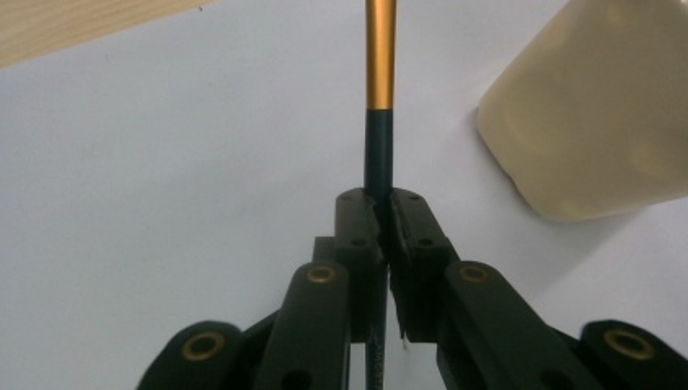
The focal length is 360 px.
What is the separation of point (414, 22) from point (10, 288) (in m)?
0.246

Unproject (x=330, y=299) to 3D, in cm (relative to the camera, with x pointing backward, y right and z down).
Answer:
(-6.5, -0.3, 1.9)

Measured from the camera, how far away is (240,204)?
175 millimetres

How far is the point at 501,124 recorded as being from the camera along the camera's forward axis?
0.174 metres

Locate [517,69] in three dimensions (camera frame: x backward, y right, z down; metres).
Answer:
(-0.153, 0.076, -0.055)

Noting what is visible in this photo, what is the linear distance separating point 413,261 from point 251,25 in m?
0.178

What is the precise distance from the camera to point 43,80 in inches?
7.01

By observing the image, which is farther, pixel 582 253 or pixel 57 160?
pixel 582 253

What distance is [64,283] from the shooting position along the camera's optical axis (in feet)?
0.518

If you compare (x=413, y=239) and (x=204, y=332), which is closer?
(x=204, y=332)

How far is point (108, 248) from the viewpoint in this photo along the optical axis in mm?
163

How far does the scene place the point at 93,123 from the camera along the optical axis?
0.176 metres

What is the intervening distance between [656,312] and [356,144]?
184 mm

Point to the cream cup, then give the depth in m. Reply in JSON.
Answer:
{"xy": [592, 105], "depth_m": 0.127}

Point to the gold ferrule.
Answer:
(379,56)

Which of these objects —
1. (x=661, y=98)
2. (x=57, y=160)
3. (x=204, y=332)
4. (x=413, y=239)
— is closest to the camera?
(x=204, y=332)

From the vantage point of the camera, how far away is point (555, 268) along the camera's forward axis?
186mm

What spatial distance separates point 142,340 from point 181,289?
0.026 meters

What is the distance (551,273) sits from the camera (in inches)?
7.30
